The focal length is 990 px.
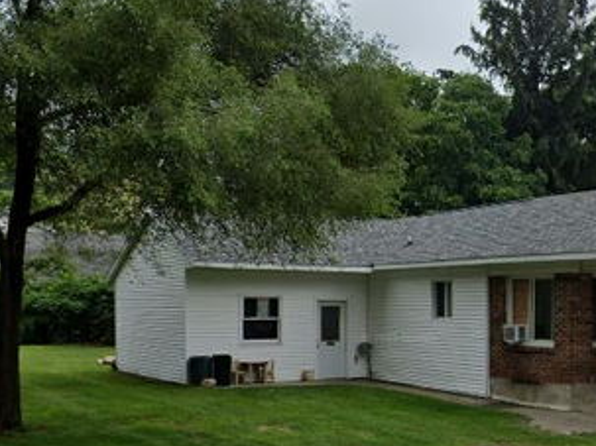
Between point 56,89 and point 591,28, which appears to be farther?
point 591,28

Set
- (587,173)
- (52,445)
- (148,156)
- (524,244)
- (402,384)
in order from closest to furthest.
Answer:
(148,156) → (52,445) → (524,244) → (402,384) → (587,173)

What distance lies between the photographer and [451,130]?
3984cm

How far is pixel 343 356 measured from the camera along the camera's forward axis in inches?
903

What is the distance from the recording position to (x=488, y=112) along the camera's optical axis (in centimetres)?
4156

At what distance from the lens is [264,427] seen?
14.6m

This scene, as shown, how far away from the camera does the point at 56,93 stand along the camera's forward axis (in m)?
10.6

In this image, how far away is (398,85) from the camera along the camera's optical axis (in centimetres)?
1332

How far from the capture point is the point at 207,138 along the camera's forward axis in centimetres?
993

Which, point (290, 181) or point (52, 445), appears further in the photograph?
point (52, 445)

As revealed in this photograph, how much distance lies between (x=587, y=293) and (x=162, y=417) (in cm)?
727

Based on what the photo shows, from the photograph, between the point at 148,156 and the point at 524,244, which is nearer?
the point at 148,156

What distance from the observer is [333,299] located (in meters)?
22.9

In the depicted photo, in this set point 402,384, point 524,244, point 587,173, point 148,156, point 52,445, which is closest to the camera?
point 148,156

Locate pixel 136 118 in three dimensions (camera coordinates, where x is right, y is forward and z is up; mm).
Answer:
(-1499, 9933, 995)

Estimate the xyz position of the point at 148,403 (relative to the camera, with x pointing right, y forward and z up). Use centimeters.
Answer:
(-256, 1812, -319)

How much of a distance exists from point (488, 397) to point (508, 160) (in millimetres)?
25831

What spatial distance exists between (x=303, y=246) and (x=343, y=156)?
53.8 inches

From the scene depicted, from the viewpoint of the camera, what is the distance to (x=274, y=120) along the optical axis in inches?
417

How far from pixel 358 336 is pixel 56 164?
1159cm

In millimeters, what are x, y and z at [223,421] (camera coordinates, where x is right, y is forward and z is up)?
(-1091, 15357, -3007)

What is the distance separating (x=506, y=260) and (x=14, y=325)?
25.6 feet

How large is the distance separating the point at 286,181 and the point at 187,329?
37.6 ft
